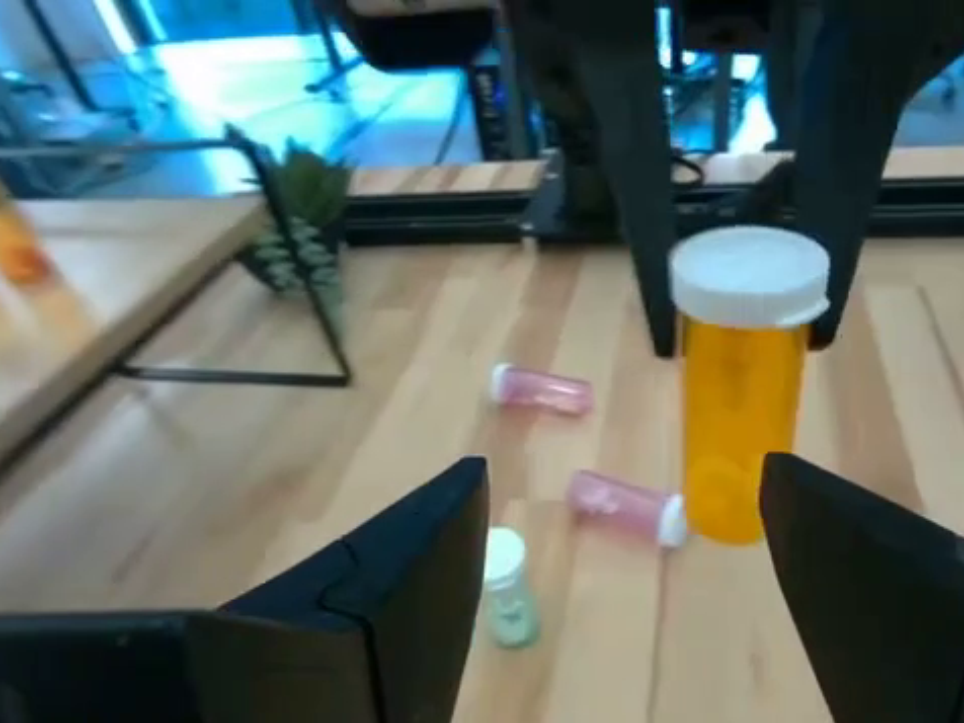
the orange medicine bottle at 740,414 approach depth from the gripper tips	1.5cm
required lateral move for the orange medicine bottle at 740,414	right
